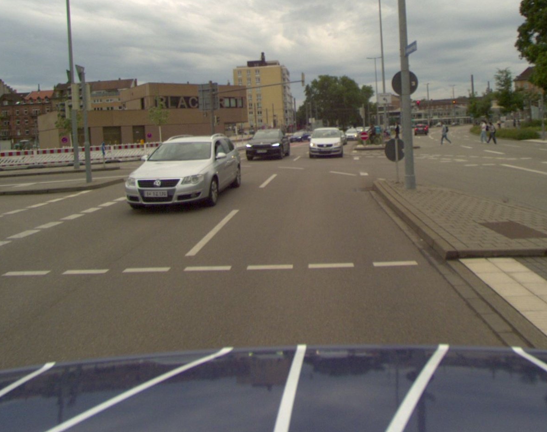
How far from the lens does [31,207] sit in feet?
36.6

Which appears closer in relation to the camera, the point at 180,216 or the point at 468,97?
the point at 180,216

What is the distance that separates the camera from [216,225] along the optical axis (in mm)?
7833

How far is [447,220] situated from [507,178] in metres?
7.45

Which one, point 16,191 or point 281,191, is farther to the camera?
point 16,191

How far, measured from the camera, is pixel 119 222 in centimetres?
858

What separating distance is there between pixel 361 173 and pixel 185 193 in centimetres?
892

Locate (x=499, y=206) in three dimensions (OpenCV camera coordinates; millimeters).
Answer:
(4854, -215, 8774)

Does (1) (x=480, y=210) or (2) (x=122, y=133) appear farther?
(2) (x=122, y=133)

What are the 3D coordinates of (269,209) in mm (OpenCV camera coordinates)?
(-59, -182, 9117)

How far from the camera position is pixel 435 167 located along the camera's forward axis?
16756 mm

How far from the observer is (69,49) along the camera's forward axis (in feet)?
61.6

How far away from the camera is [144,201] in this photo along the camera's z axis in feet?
27.3

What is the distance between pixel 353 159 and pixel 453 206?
14.6m

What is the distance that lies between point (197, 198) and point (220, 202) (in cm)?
192

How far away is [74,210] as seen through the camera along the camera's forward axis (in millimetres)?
10697

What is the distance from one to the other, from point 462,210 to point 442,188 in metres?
3.70

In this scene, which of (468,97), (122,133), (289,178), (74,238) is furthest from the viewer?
(468,97)

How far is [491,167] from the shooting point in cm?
1584

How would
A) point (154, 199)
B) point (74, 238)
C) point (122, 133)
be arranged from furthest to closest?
point (122, 133) → point (154, 199) → point (74, 238)

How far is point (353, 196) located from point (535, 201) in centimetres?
414

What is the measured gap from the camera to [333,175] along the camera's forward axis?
15.2 m

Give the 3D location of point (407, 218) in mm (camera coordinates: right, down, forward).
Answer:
(2373, 28, 7335)
